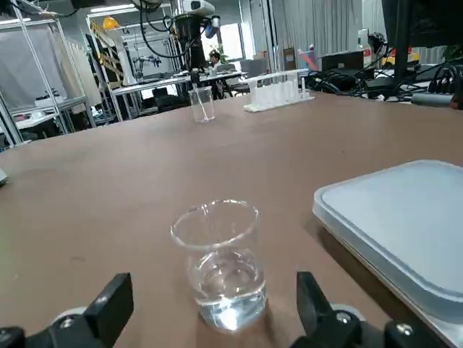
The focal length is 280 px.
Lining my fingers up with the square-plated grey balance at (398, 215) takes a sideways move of 5.3 inches right.
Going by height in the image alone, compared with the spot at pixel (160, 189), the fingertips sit lower.
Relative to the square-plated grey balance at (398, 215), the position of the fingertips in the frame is lower.
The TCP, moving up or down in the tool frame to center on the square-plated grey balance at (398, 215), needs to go 0.7 inches up.
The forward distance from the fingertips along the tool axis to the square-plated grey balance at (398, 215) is 2.3 inches.
